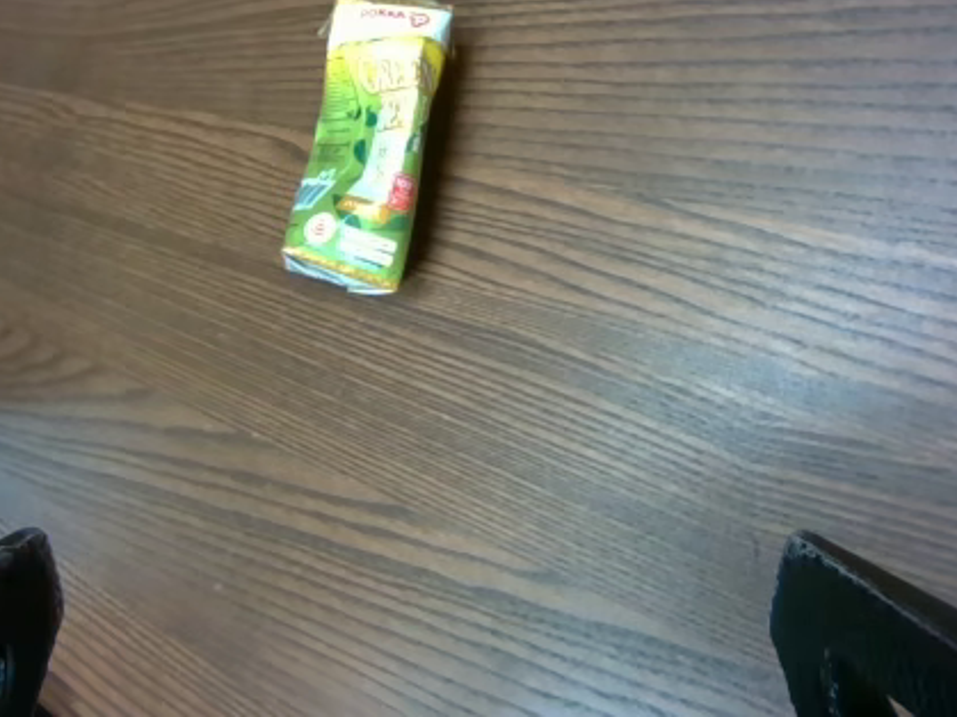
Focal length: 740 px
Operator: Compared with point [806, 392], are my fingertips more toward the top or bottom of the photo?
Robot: The fingertips are nearer the bottom of the photo than point [806, 392].
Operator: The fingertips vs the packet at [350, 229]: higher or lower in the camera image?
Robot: In the camera image, the fingertips appear lower than the packet at [350, 229].
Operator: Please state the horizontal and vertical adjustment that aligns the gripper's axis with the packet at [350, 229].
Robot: It's 28 mm left and 35 mm down.
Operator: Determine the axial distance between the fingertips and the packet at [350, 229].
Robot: Estimated 238 mm.
